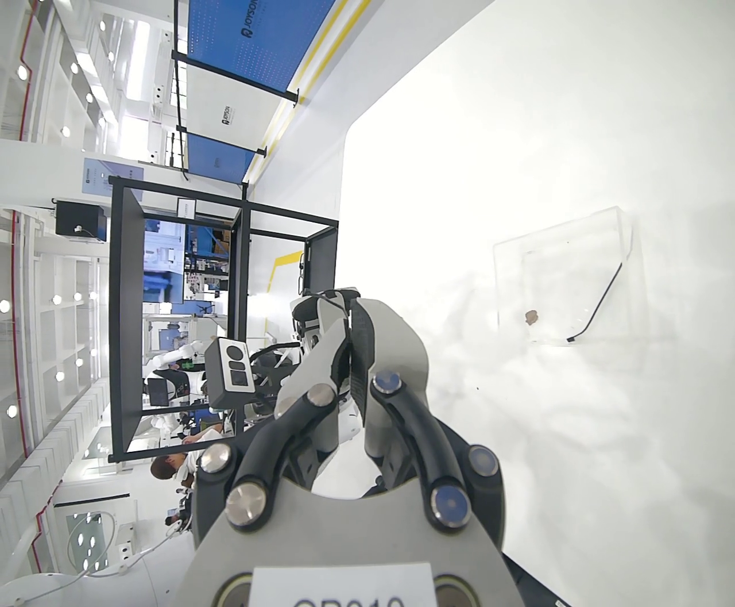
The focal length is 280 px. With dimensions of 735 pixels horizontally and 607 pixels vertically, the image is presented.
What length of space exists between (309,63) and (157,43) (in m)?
3.121

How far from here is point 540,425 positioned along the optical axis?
0.245 metres

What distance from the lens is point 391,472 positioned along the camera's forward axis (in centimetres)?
8.0

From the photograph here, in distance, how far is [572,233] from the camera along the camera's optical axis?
229 mm

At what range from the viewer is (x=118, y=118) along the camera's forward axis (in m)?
4.155

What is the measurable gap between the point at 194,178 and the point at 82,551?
5.465 metres

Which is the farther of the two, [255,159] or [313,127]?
[255,159]

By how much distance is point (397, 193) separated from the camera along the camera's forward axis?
44.4 centimetres

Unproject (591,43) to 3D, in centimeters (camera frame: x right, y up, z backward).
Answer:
(20.1, 22.3, -21.1)

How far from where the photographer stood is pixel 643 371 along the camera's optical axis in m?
0.184

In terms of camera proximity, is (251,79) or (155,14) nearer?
(251,79)

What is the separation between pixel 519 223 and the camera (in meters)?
0.270

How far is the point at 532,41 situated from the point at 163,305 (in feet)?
16.188

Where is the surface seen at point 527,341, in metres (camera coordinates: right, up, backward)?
(0.158, -0.042, -0.259)

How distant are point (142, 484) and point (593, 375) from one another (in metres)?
4.983

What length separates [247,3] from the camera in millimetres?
1834

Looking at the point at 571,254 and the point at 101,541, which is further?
the point at 101,541

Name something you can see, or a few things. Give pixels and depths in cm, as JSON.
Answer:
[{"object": "white table", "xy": [573, 114], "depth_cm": 22.7}]
